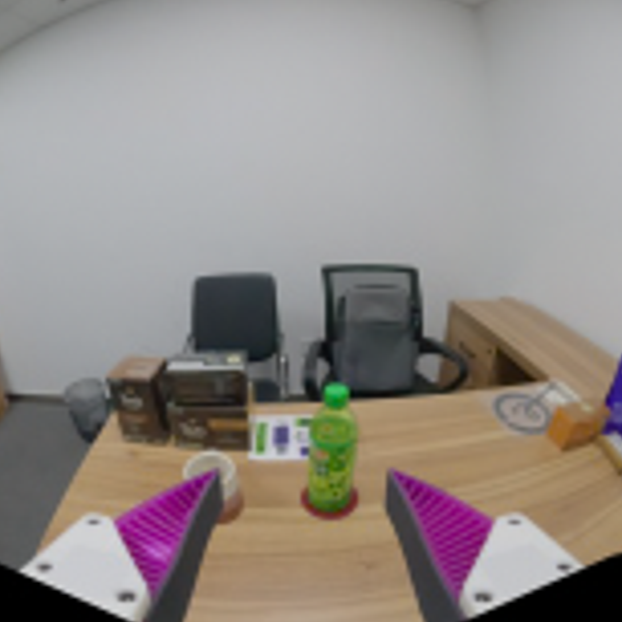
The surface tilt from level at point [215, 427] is 89 deg.
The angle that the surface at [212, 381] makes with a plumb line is 1 deg.
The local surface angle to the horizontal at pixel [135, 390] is 87 deg.
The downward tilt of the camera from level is 19 deg.
